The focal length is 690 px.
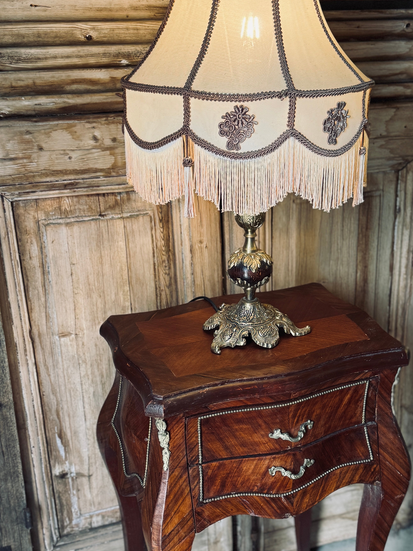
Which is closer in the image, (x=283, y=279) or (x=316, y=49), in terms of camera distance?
(x=316, y=49)

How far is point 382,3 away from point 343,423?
1086 mm

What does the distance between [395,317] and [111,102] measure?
99 centimetres

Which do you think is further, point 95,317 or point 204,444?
point 95,317

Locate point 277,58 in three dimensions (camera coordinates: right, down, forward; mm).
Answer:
(122, -368, 1206)

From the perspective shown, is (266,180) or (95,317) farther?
(95,317)

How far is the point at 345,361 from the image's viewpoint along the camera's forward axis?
1.34 m

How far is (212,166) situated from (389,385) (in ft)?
2.00

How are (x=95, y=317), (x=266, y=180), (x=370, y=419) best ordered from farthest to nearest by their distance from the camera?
(x=95, y=317) > (x=370, y=419) > (x=266, y=180)

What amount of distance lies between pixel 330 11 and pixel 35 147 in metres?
0.77

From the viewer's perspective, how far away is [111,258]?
1703mm

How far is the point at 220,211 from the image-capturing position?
1.78m

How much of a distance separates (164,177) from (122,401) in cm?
56

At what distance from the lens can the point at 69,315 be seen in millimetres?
1700

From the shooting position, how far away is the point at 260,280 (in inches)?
56.4

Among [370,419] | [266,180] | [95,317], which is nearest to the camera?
[266,180]

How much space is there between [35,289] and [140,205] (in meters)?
0.32

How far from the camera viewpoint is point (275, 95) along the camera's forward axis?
46.1 inches

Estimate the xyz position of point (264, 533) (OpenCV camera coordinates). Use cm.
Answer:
(17, 77, 200)

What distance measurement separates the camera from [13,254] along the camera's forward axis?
5.32ft

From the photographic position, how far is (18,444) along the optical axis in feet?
5.52

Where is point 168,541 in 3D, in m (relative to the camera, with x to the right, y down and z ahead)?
(-0.07, 0.51, 1.30)

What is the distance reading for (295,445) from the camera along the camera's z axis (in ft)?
4.40
